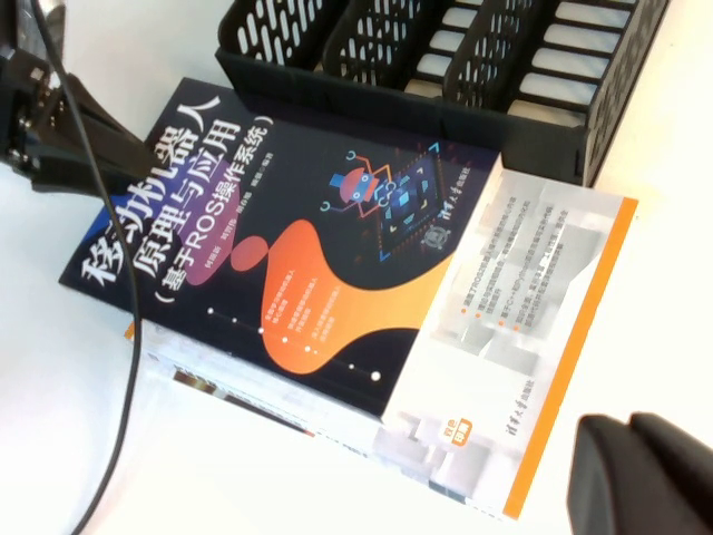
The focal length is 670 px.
distance camera the book located at (x=279, y=223)
Options: 42.2 cm | 26.6 cm
Answer: 42.2 cm
distance from camera to the surface at (x=437, y=221)?
Options: 63.8 cm | 24.5 cm | 39.5 cm
Answer: 39.5 cm
How far from the camera would you say the surface at (x=626, y=85) is?
Options: 90.2 cm | 182.8 cm | 44.5 cm | 370.3 cm
Answer: 44.5 cm
How far are the surface at (x=626, y=85) and the book located at (x=279, y=223) from each other?
Options: 24.4 cm | 7.0 cm | 13.0 cm
Answer: 24.4 cm
Estimate depth: the surface at (x=202, y=62).
Options: 554.8 cm | 58.9 cm | 262.7 cm | 124.4 cm
Answer: 58.9 cm
If I'm looking through this camera, how far away is the surface at (x=684, y=204)?
Options: 81.5 cm | 42.9 cm | 154.8 cm
Answer: 42.9 cm
